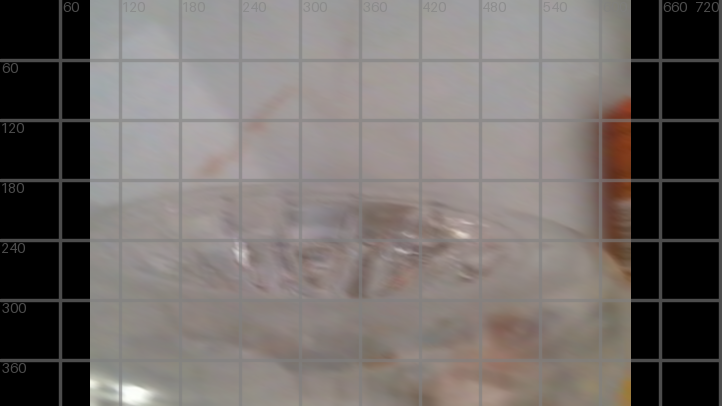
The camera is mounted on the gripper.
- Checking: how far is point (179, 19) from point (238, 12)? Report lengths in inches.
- approximately 0.9 inches
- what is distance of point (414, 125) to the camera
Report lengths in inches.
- approximately 9.1 inches
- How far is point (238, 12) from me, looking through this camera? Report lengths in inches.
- approximately 7.8 inches
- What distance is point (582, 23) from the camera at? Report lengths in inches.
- approximately 10.9 inches
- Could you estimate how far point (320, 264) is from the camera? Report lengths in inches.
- approximately 7.8 inches
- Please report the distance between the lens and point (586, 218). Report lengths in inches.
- approximately 10.7 inches
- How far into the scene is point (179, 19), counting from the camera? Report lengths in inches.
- approximately 7.5 inches
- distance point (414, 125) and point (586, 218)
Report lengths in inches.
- approximately 4.1 inches
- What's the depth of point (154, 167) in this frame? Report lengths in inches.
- approximately 7.2 inches
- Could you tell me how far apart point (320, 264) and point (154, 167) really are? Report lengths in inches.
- approximately 2.7 inches
